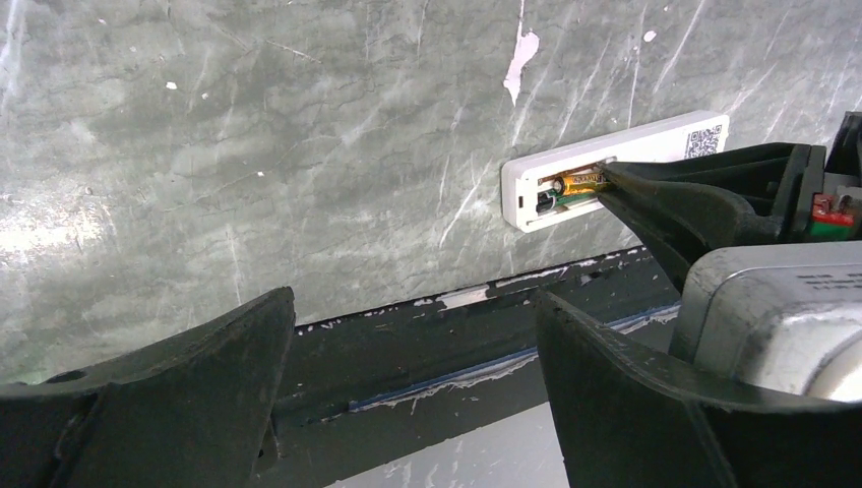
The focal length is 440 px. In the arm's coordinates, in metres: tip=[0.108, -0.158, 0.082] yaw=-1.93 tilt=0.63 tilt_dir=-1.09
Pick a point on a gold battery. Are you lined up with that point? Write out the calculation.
Gold battery: at (572, 183)
Where the gripper would land if lowered straight down: (348, 223)
Gap right in the picture ≈ 0.112 m
Gap up in the picture ≈ 0.013 m
Picture right, in the arm's axes = (cos(yaw), sin(yaw)) = (cos(-1.93), sin(-1.93)) = (-0.352, -0.936)
Picture up, in the arm's axes = (-sin(yaw), cos(yaw)) = (0.936, -0.352)
Move = gap right * picture right + gap up * picture up = 0.112 * (-0.352, -0.936) + 0.013 * (0.936, -0.352) = (-0.027, -0.109) m
Target = tip + move = (0.108, -0.158) + (-0.027, -0.109) = (0.081, -0.267) m
Distance to move = sqrt((-0.027)^2 + (-0.109)^2) = 0.112 m
Lined up (within 0.02 m)? 0.112 >= 0.02, so no
